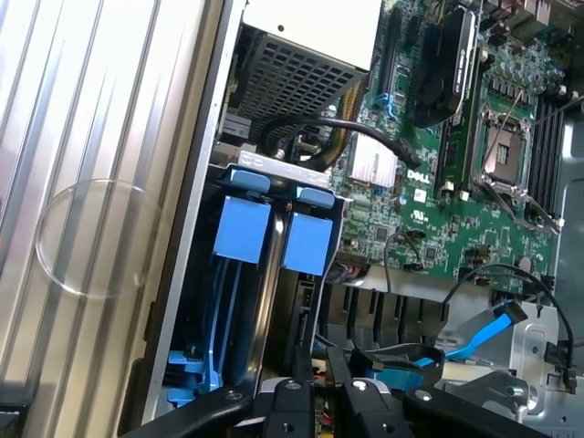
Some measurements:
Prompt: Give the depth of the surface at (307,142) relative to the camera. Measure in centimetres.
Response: 30.6 centimetres

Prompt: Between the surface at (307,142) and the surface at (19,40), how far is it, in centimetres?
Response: 23.7 centimetres

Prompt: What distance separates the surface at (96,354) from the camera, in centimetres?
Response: 28.1 centimetres

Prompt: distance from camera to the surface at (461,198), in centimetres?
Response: 35.1 centimetres

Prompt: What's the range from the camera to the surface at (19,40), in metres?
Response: 0.275 metres

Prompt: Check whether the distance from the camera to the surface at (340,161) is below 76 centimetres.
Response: yes

